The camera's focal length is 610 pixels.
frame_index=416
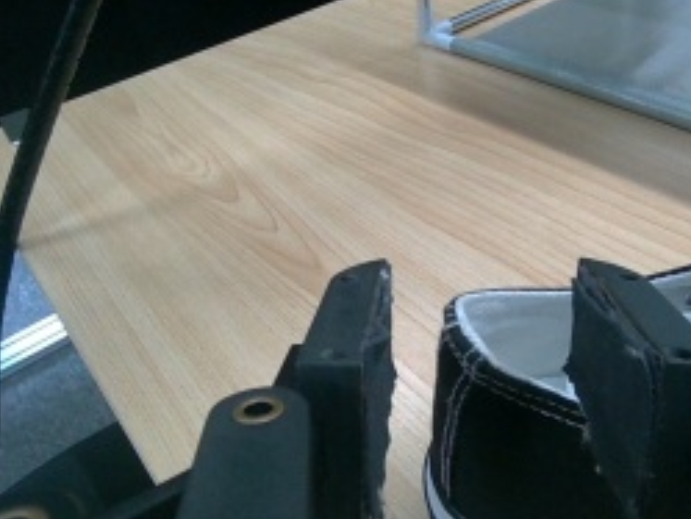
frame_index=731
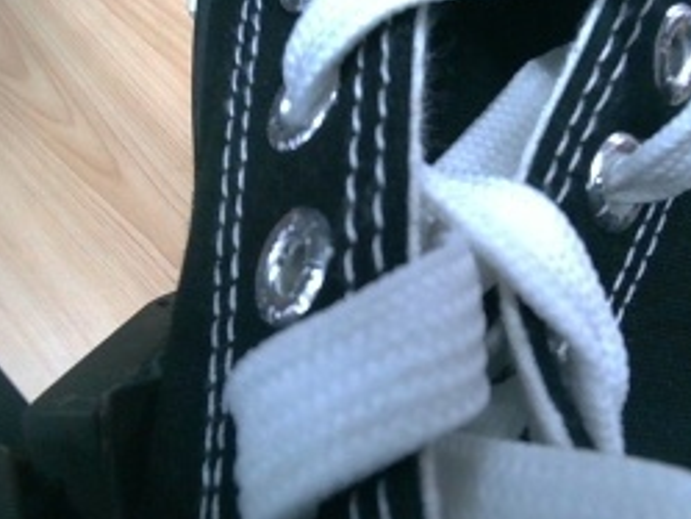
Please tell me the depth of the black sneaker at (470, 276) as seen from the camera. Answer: approximately 0.048m
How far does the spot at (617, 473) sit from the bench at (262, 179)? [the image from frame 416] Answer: approximately 0.291m
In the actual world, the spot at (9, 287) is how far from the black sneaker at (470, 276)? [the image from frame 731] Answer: approximately 0.312m
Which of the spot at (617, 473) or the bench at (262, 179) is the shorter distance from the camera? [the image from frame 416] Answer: the spot at (617, 473)
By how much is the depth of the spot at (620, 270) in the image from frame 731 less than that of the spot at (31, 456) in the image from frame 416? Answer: 0.947m
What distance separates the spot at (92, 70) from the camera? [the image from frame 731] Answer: approximately 0.330m
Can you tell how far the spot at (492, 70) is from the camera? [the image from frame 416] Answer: approximately 0.399m
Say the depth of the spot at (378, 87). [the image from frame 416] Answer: approximately 0.408m
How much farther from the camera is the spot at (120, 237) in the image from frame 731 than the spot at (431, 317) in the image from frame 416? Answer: 0.063m
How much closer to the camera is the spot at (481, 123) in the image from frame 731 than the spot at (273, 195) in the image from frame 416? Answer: 0.269m
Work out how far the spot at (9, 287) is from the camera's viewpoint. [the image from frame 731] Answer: approximately 0.310m
